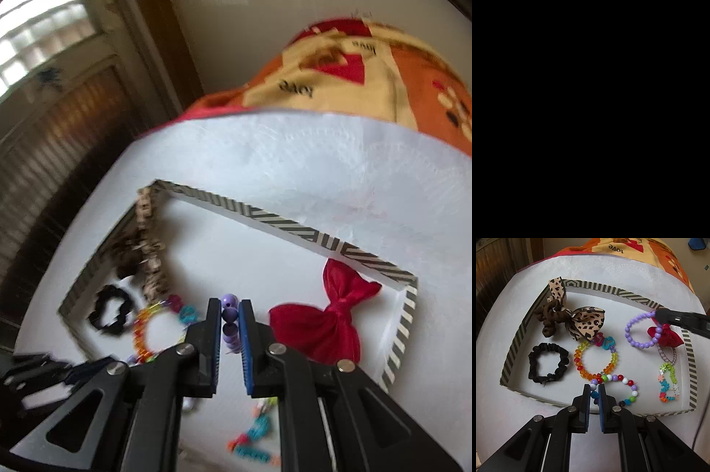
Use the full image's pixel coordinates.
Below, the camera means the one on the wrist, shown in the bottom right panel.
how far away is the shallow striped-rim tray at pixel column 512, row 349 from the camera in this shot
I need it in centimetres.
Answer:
12.8 centimetres.
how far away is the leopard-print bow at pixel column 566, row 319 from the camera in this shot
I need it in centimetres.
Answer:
15.4 centimetres.
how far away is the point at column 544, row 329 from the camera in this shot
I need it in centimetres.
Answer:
15.4 centimetres.
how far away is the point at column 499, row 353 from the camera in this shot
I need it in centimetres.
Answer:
15.2 centimetres.
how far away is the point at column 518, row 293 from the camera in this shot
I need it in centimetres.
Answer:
20.3 centimetres.
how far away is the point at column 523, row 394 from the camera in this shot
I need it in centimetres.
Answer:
11.1 centimetres.
